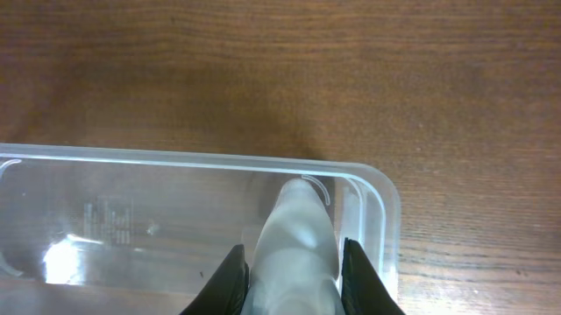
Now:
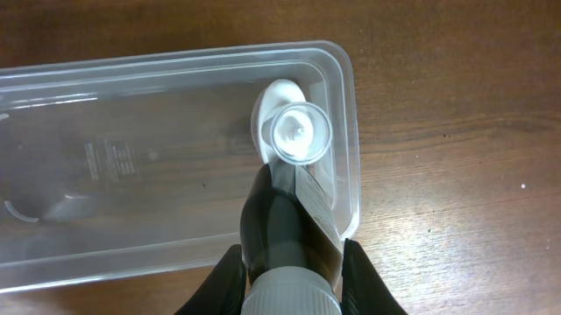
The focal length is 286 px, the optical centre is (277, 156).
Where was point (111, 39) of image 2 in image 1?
[136, 98]
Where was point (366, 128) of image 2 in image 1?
[410, 243]
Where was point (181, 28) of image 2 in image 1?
[209, 96]
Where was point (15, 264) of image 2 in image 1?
out of view
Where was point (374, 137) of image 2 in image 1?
[419, 256]
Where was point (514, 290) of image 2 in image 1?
out of view
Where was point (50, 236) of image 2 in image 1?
[29, 295]
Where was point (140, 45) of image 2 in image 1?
[164, 107]
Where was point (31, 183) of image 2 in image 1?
[25, 233]
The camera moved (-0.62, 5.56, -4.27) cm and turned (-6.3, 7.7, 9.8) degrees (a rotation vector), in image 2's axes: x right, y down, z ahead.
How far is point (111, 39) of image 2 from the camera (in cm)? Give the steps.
Same point in image 1: (136, 98)
Lens distortion: small
With the camera's turn undone = (136, 98) rotated by (6.3, -7.7, -9.8) degrees = (68, 90)
Shift in y = 90 − 39 = 51 px
Pixels from centre = 90 − 156 = -66 px
Depth = (focal length × move down − pixels from centre × move ahead) ÷ shift = (286 × 5.56 − (-66) × (-4.27)) ÷ 51 = (1590.16 − 281.82) ÷ 51 = 1308.34 ÷ 51 = 25.7 cm
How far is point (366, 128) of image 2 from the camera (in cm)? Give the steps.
Same point in image 1: (410, 243)
Lens distortion: small
With the camera's turn undone = (410, 243) rotated by (6.3, -7.7, -9.8) degrees = (373, 187)
Shift in y = 187 − 128 = 59 px
Pixels from centre = 187 − 156 = 31 px
Depth = (focal length × move down − pixels from centre × move ahead) ÷ shift = (286 × 5.56 − 31 × (-4.27)) ÷ 59 = (1590.16 − (-132.37)) ÷ 59 = 1722.53 ÷ 59 = 29.2 cm
